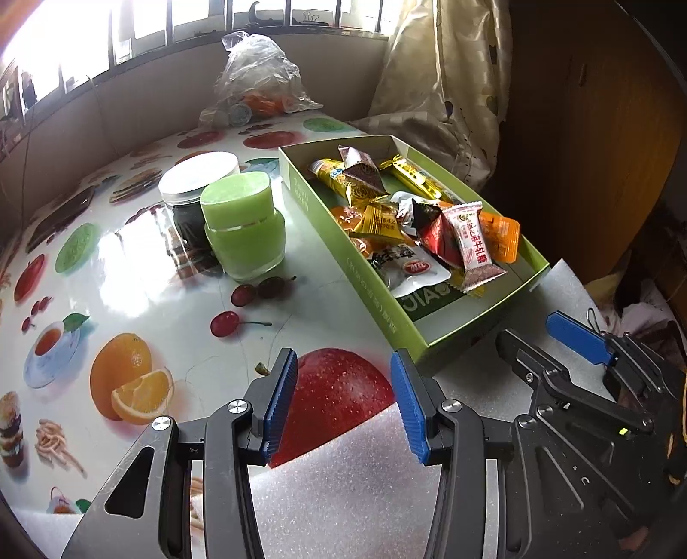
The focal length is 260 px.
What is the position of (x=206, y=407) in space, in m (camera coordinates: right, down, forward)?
(-0.078, 0.068, 0.127)

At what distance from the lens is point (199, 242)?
197mm

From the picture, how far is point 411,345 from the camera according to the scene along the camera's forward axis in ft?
0.448

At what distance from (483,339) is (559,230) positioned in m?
0.811

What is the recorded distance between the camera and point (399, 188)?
265 millimetres

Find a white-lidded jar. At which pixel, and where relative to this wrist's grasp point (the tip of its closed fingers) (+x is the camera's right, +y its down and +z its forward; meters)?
(195, 181), offset (-0.108, -0.115, 0.033)

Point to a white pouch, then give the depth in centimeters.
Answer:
(405, 271), 16.9 centimeters

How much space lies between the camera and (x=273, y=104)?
0.416 meters

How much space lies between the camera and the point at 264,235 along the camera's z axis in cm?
16.2

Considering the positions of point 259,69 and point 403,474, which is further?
point 259,69

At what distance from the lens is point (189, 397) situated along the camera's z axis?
5.08 inches

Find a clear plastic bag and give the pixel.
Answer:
(258,82)

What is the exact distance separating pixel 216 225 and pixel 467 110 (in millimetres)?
641

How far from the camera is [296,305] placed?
0.575 ft

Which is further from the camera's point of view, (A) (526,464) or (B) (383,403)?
(B) (383,403)

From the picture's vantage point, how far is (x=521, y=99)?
504 mm

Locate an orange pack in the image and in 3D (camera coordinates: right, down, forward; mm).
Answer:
(500, 237), at (131, -43, 186)

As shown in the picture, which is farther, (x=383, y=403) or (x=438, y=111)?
(x=438, y=111)

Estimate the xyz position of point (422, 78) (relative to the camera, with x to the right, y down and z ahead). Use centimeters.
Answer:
(22.8, -59.4, 54.3)

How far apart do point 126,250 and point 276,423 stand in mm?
243

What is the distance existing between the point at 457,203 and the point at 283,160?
177 millimetres

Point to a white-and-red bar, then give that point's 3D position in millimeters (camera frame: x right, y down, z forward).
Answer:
[470, 242], at (93, -33, 172)
